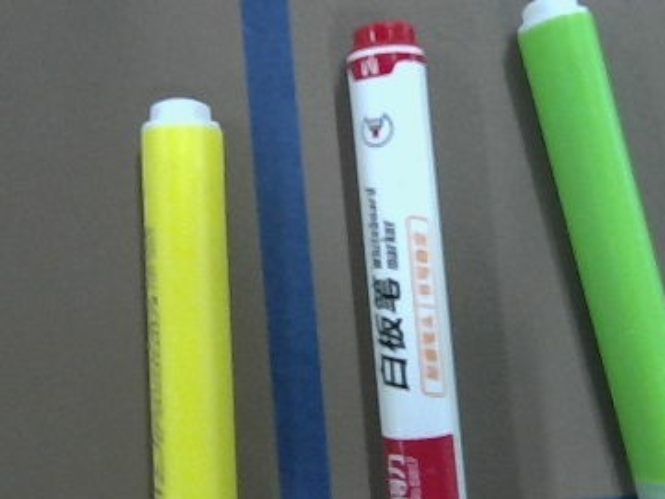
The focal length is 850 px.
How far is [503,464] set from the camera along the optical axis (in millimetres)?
176

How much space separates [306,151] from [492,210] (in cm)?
4.1

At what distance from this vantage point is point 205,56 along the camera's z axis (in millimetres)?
179

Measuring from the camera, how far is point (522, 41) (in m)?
0.171

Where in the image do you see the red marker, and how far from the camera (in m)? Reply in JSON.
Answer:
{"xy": [404, 345], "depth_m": 0.163}

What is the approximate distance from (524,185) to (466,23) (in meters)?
0.037

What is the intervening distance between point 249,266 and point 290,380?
0.025 m

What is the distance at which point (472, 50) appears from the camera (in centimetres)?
17.8

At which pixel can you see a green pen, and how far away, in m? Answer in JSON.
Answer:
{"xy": [610, 269], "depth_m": 0.165}

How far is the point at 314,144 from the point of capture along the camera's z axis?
178 millimetres

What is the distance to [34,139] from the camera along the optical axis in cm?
17.9

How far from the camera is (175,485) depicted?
164 millimetres

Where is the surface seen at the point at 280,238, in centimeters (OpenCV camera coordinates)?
(-1.1, -0.2, 17.8)

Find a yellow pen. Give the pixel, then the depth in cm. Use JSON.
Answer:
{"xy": [192, 359], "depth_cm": 16.5}

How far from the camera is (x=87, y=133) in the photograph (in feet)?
0.586

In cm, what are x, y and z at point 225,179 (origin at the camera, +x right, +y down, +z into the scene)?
(-2.2, -1.5, 17.8)

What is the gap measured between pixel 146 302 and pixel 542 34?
3.81 inches
